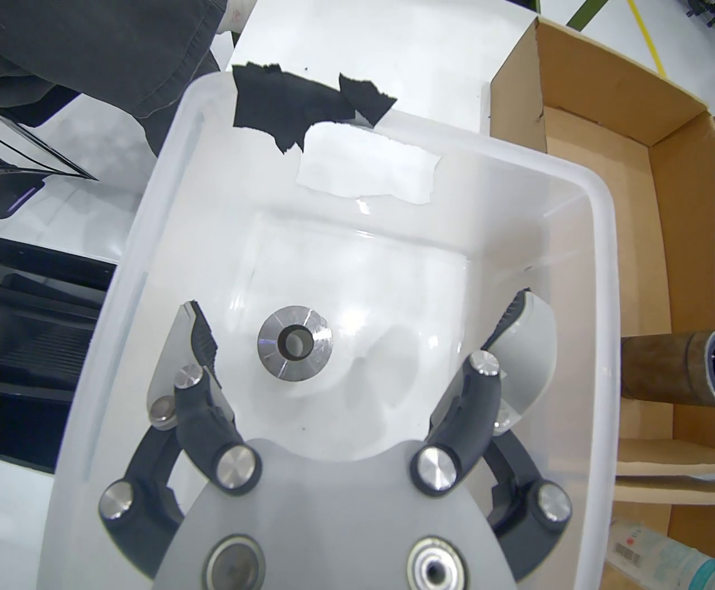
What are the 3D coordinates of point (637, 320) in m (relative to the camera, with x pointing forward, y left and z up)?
(0.219, -0.260, -0.034)

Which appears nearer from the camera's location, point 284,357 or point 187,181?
point 187,181

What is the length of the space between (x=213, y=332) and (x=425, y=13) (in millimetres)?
382

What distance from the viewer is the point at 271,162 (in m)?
0.15

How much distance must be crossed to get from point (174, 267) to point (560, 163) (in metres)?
0.19

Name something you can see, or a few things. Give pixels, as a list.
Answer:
- clear bin (575, 267)

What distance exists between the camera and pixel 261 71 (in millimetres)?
105

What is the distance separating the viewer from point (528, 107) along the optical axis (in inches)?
7.30

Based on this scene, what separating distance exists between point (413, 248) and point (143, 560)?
0.673ft

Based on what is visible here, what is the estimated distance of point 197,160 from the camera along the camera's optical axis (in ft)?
0.38

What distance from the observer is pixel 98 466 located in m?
0.08

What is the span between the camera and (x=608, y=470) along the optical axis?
93 mm

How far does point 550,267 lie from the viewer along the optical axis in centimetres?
13.9

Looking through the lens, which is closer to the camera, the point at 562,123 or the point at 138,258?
the point at 138,258

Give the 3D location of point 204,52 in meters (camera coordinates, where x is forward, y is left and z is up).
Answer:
(0.345, 0.196, 0.316)

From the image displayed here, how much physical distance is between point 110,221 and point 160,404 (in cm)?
48.1

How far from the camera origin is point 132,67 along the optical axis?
0.30m

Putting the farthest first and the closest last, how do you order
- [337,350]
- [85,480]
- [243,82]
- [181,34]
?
[181,34] → [337,350] → [243,82] → [85,480]
